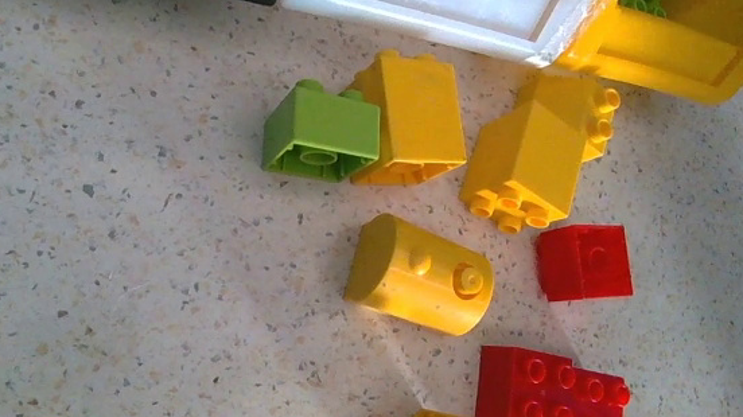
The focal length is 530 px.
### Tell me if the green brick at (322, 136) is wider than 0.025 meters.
Yes

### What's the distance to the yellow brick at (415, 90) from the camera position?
About 0.185 meters

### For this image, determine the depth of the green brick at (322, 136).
About 0.168 meters

